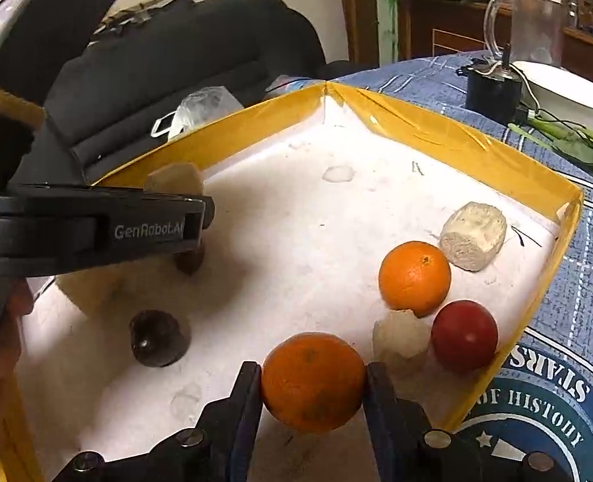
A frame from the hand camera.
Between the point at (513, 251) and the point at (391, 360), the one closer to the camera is the point at (391, 360).
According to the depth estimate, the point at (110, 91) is 766 mm from the camera.
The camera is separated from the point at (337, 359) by 102 mm.
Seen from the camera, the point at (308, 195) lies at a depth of 235 mm.
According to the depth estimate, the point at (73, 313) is 179 mm from the camera.
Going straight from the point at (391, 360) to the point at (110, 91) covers 932 mm.
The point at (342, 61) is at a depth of 1167 mm.
